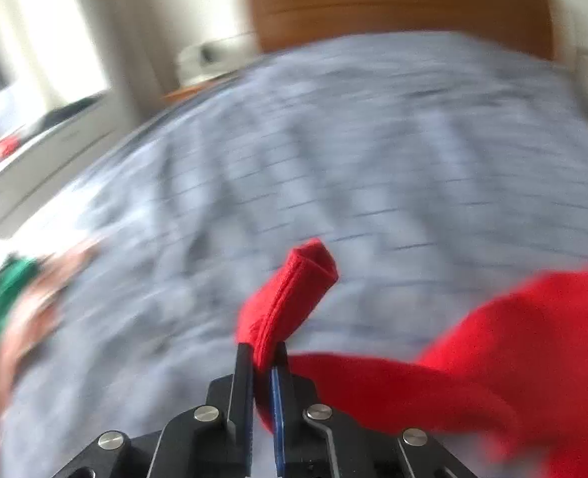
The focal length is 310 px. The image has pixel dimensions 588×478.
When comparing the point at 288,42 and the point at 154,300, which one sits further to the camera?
the point at 288,42

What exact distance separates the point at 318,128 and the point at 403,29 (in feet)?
3.809

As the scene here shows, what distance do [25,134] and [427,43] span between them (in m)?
2.394

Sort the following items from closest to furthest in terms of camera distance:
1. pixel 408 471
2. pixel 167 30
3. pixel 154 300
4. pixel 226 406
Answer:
pixel 408 471 < pixel 226 406 < pixel 154 300 < pixel 167 30

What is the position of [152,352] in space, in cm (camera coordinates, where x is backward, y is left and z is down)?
(-24.3, 12.6, 10.0)

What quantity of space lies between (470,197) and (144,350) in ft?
1.389

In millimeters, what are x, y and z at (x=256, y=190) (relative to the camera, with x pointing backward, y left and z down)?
(-426, 51, -67)

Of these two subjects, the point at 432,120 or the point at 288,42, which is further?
the point at 288,42

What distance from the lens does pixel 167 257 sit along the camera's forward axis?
0.342m

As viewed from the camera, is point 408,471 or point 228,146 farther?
point 228,146

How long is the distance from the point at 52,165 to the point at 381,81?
171.9 centimetres

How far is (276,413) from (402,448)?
0.036 metres

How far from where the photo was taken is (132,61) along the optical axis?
1609 millimetres

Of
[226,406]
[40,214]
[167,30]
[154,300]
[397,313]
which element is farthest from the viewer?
[167,30]

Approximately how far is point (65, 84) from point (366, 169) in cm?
232.5

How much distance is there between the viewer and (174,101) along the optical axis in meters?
1.714

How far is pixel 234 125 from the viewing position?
2.169ft

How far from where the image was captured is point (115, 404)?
0.202m

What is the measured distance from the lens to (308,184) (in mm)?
420

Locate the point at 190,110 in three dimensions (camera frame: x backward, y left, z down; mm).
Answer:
(-846, 301, -399)

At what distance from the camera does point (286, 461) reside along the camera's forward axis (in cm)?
5.9

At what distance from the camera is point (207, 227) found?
367mm

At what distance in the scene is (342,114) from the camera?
0.650 m
